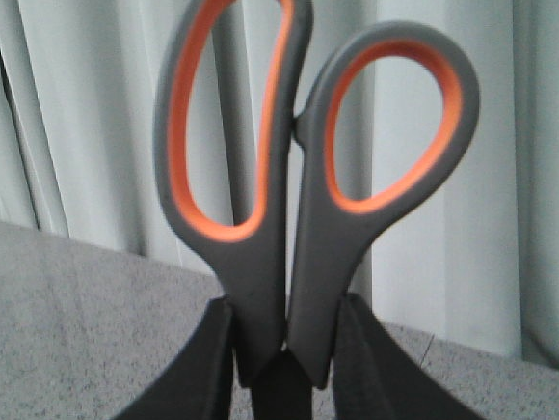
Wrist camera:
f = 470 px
Which of the two, point 533,133 or point 186,67, is further from the camera?
(A) point 186,67 (B) point 533,133
=> B
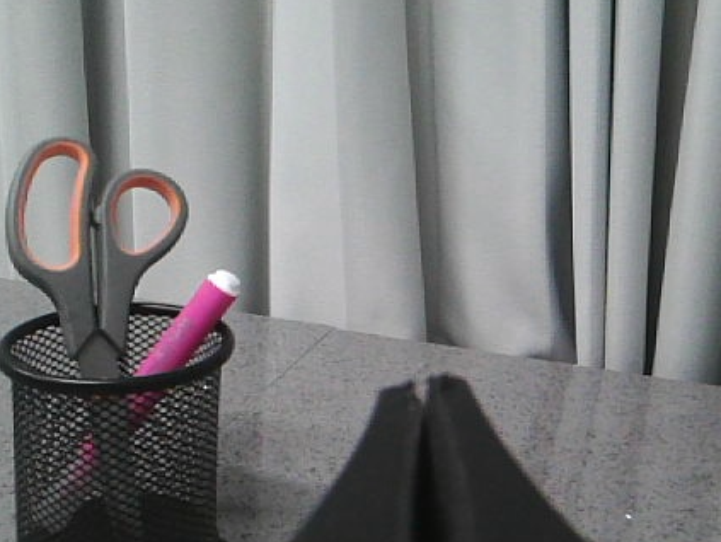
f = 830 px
Which of the two, point 571,300 or the bin at 113,474, is further from the camera?
(A) point 571,300 (B) the bin at 113,474
=> A
